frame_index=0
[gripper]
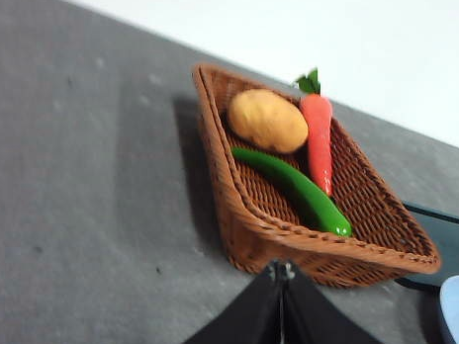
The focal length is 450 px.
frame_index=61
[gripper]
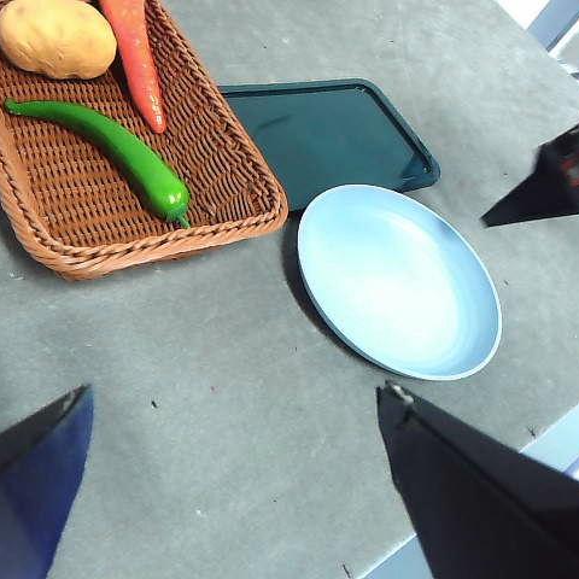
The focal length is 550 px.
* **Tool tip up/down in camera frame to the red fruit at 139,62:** up
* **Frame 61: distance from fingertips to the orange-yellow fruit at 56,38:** 15.6 in
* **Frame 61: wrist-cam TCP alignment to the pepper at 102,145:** 4.1 in to the left; 1.1 in up
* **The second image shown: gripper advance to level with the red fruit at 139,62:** 15.3 in
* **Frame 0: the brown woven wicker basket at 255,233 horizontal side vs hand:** left
